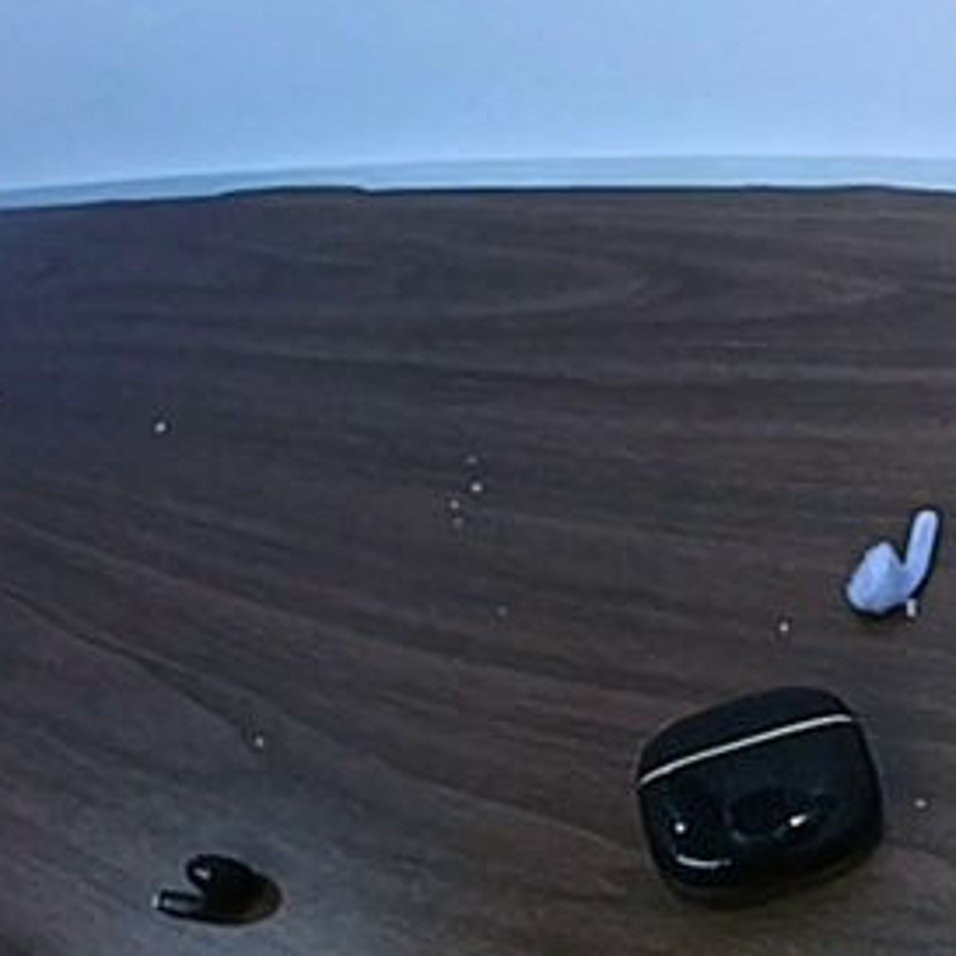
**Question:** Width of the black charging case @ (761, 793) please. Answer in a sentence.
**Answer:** I'd put it at 5.3 cm.

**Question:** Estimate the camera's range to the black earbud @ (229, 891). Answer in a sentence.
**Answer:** It's 28.7 cm away.

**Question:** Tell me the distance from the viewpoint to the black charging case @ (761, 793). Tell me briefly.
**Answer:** Roughly 24.6 cm from the viewpoint.

